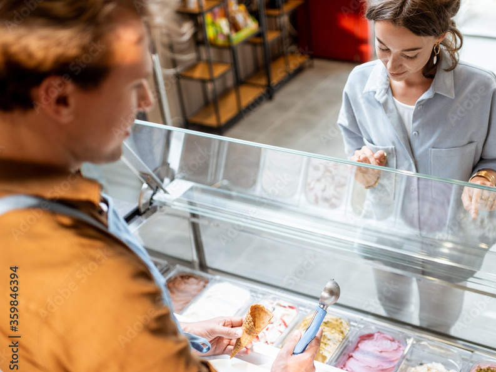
Q: Which of the waffle ice cream cone at column 252, row 326 or the light blue shirt at column 436, row 122 is the shorter distance from the camera?
A. the light blue shirt
B. the waffle ice cream cone
A: B. the waffle ice cream cone
Q: distance the ice cream scoop at column 319, row 314 and the light blue shirt at column 436, row 122
A. 0.36 meters
B. 0.19 meters
C. 0.68 meters
A: C. 0.68 meters
Q: What is the real-world size of the waffle ice cream cone at column 252, row 326 at its longest?
A. 0.07 meters
B. 0.14 meters
C. 0.27 meters
D. 0.55 meters
A: B. 0.14 meters
